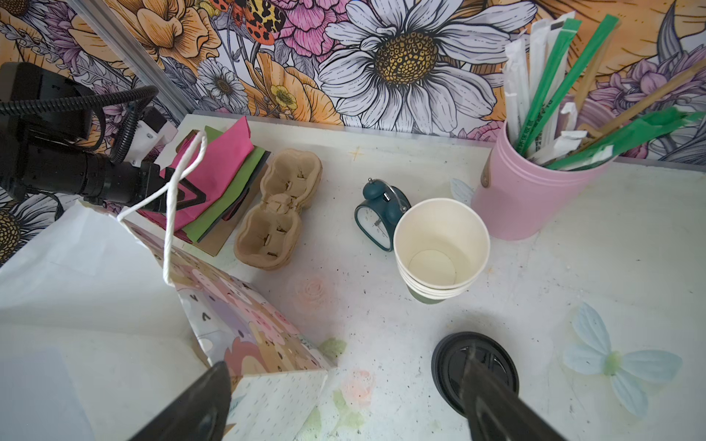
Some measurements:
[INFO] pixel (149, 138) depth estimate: 37.8 cm
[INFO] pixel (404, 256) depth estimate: 27.8 cm
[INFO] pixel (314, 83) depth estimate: 50.1 cm
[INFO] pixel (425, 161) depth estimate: 46.5 cm
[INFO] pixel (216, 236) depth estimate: 46.4 cm
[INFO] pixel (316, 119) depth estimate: 58.6 cm
